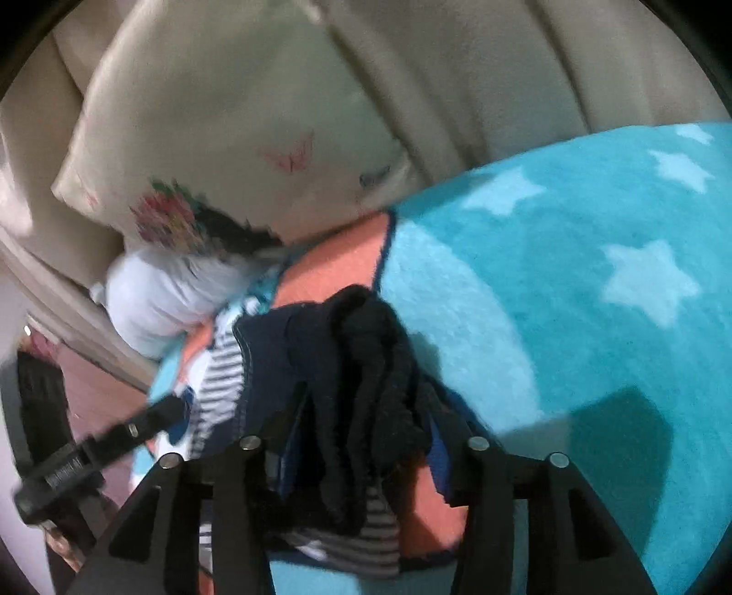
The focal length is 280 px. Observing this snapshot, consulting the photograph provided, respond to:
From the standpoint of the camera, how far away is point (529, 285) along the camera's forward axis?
0.124m

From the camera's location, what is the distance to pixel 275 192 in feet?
0.639

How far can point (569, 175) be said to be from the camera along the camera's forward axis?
134 millimetres

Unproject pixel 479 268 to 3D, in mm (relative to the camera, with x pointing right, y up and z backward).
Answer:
(66, 25, -148)

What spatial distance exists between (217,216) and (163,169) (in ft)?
0.216

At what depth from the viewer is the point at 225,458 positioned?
67 millimetres

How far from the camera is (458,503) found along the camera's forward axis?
6.4 centimetres

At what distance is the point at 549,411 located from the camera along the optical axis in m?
0.091

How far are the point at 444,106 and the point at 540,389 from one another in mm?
213

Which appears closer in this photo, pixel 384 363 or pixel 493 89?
pixel 384 363

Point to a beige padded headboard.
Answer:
[503,69]

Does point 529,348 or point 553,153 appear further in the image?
point 553,153

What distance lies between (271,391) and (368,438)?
5.5cm

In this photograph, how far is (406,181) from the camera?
0.232 metres

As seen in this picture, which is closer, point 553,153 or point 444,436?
point 444,436

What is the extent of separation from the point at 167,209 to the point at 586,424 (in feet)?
1.004

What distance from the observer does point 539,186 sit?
0.481ft

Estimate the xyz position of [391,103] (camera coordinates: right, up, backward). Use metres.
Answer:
(0.022, 0.159, -0.169)
